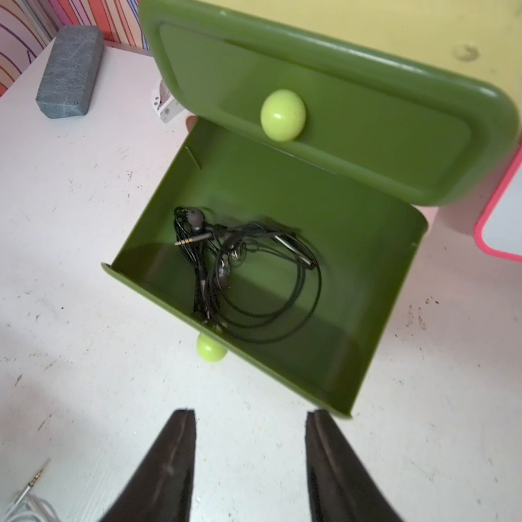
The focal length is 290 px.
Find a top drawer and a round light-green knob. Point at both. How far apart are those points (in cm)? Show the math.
Top drawer: pixel (407, 125), depth ~ 13.5 cm
Round light-green knob: pixel (282, 109), depth ~ 15.1 cm
Difference across the image ~ 5.8 cm
Depth difference = 15.1 - 13.5 = 1.6 cm
Distance = sqrt(difference across the image**2 + depth difference**2) = sqrt(5.8**2 + 1.6**2) = 6.0 cm
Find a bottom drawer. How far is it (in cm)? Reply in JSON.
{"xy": [230, 176], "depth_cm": 27.7}
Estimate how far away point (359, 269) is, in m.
0.238
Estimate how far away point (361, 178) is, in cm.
18.0
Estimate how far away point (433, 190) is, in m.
0.156
